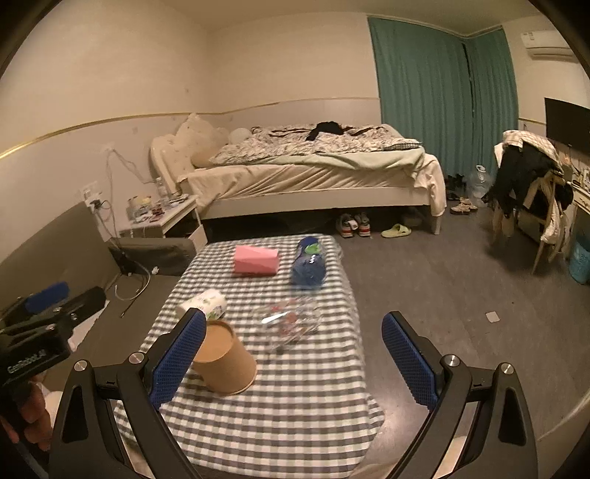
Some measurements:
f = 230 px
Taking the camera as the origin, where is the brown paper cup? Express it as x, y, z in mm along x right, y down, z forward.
[-86, 142, 244]
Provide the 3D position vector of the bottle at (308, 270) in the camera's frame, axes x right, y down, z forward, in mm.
[26, 44, 440]
